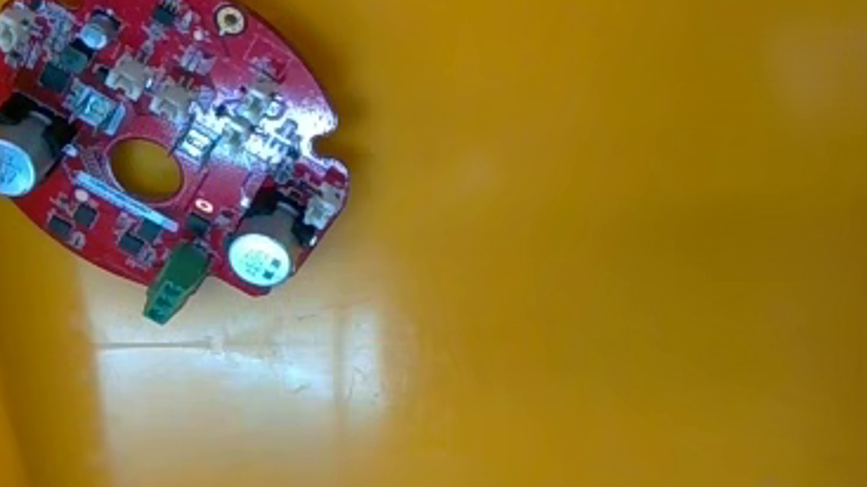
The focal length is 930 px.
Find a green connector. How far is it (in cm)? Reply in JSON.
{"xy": [183, 273], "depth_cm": 23.4}
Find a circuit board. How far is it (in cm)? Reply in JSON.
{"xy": [242, 124], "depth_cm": 21.6}
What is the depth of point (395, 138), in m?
0.236
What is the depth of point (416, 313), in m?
0.257
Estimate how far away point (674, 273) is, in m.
0.252
